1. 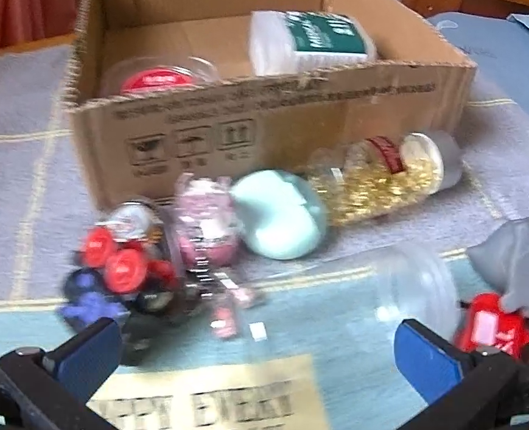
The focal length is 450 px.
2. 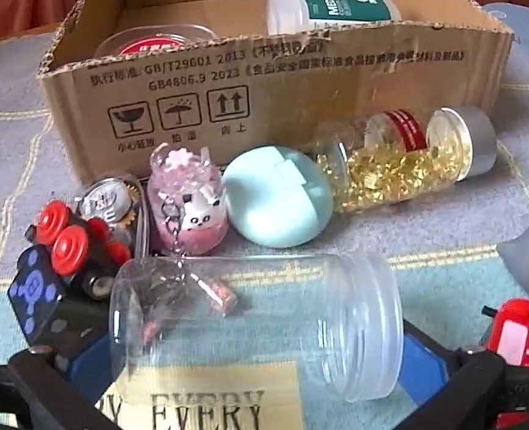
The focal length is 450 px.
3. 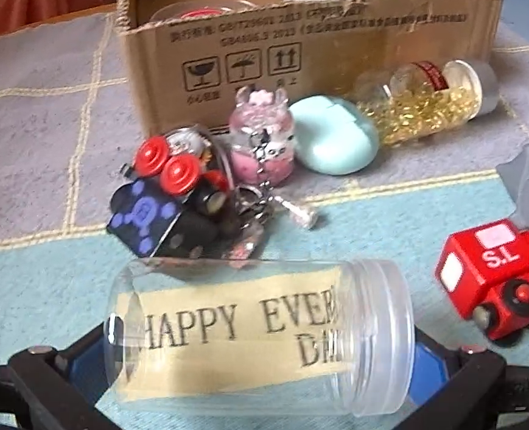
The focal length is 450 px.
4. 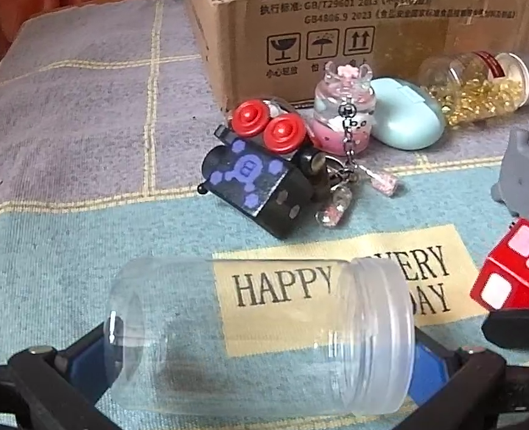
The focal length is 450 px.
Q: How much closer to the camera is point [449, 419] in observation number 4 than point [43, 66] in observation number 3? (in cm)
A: 26.2
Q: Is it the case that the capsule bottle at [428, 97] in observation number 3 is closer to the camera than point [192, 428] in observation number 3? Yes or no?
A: no
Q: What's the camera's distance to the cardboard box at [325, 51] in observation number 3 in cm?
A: 25.0
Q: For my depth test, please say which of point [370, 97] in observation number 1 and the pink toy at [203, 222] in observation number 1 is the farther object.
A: point [370, 97] in observation number 1
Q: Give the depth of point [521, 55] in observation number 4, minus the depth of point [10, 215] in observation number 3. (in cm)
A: 3.9
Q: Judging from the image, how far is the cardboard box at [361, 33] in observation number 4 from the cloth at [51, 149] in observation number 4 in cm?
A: 19.7
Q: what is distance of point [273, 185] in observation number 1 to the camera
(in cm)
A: 25.2
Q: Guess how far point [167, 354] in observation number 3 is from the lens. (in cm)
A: 11.6
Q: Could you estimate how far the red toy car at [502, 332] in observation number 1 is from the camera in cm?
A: 18.7
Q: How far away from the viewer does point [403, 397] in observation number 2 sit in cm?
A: 16.0
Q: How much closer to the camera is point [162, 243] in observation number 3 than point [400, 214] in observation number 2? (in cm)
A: 4.6
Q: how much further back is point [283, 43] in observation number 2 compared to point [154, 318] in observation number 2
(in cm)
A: 7.9
